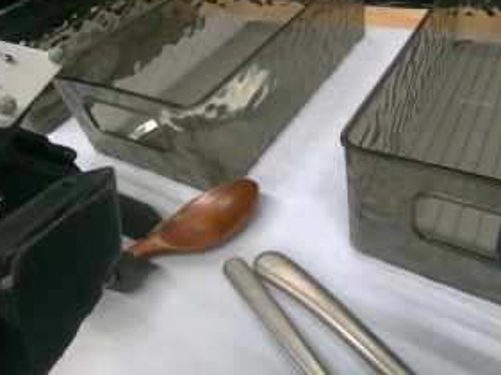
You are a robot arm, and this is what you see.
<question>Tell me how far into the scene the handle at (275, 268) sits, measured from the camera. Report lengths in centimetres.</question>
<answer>About 21.0 centimetres from the camera.</answer>
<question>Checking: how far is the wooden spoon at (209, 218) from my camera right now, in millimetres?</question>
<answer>Looks like 233 millimetres.</answer>
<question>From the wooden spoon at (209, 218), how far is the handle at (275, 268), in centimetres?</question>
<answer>Around 5.1 centimetres, point to point.</answer>
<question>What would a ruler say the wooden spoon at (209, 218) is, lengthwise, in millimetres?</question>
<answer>It measures roughly 77 millimetres.</answer>
